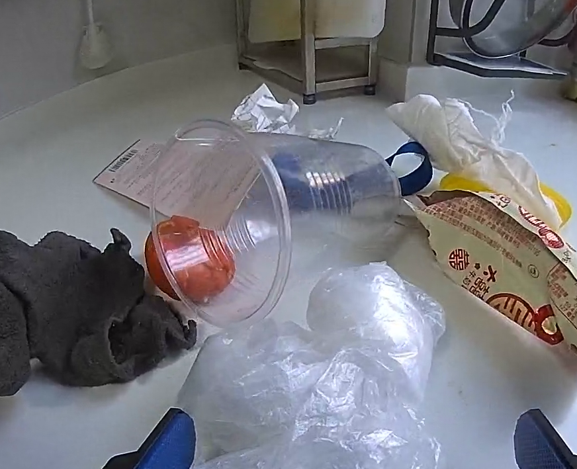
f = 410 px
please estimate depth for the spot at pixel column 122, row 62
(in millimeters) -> 491 mm
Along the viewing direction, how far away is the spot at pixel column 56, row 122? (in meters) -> 0.474 m
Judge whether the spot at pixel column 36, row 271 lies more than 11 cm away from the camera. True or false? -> true
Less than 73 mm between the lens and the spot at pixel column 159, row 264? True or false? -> false
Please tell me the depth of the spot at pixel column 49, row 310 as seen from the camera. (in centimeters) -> 13.9 cm
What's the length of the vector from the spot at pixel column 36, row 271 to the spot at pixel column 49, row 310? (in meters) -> 0.016 m
